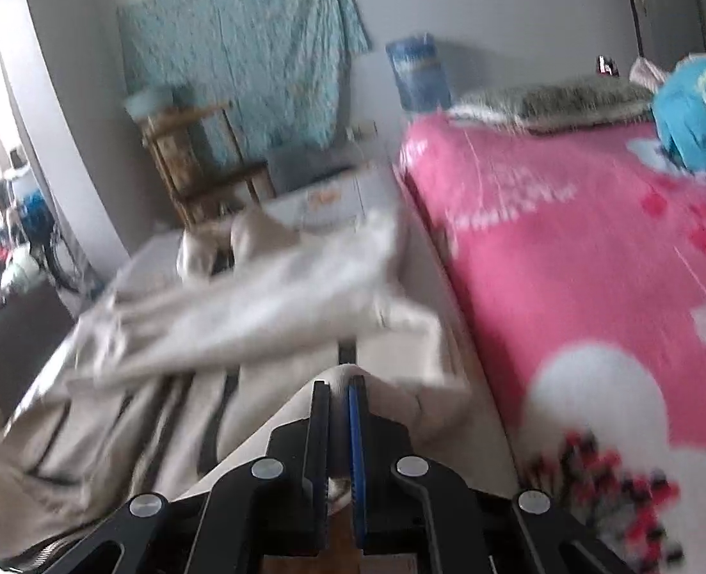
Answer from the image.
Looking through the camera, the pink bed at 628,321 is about 8.4 inches away.
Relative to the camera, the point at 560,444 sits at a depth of 7.1 inches.
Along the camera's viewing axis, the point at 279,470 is 2.9 inches out.
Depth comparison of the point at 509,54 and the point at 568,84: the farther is the point at 509,54.
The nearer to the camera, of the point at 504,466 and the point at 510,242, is the point at 504,466.
